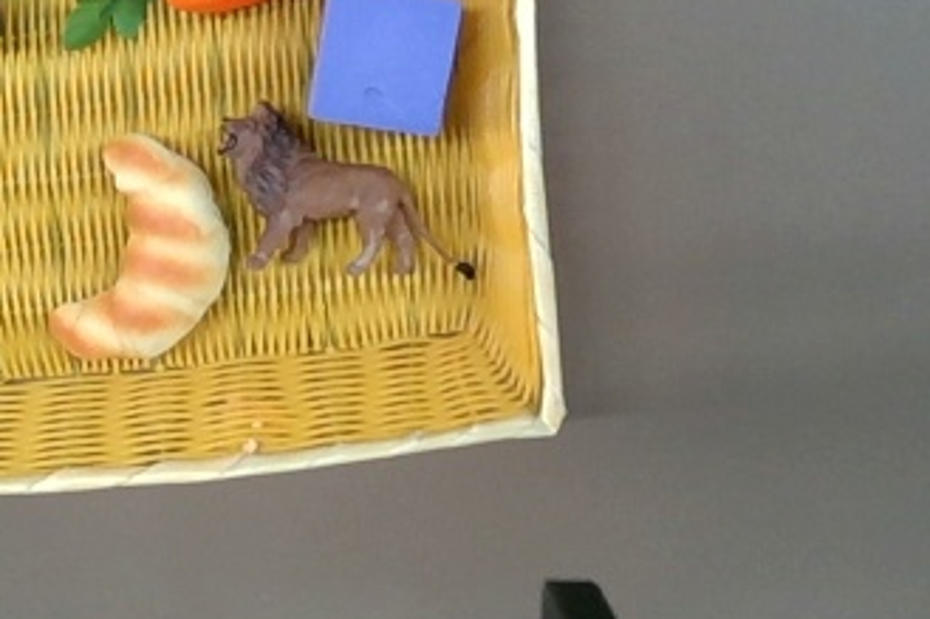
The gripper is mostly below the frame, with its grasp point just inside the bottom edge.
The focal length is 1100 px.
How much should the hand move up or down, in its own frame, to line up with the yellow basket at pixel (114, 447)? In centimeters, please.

9.8 centimeters down

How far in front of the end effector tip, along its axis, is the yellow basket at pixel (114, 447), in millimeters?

357 millimeters

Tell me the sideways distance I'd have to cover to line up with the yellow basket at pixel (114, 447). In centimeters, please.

7.7 centimeters left

